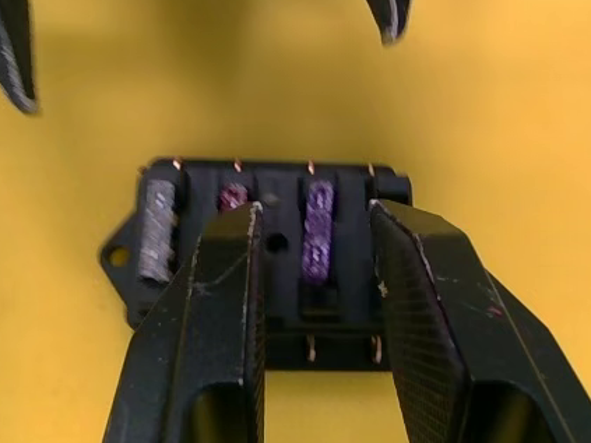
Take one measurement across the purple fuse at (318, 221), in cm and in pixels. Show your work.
Physical span ≈ 2.4 cm
Edges: (315, 282), (321, 181)
Span in pixels = sqrt((321 - 315)^2 + (282 - 181)^2) = 101 px
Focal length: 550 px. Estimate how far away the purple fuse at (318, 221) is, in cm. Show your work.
Distance from the camera = focal length * physical span / span in pixels = 550 * 2.4 / 101 = 13.1 cm
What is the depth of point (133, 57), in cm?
15.0
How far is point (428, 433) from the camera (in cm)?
7.0
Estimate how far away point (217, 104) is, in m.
0.15
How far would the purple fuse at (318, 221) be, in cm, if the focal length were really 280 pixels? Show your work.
Distance from the camera = focal length * physical span / span in pixels = 280 * 2.4 / 101 = 6.7 cm
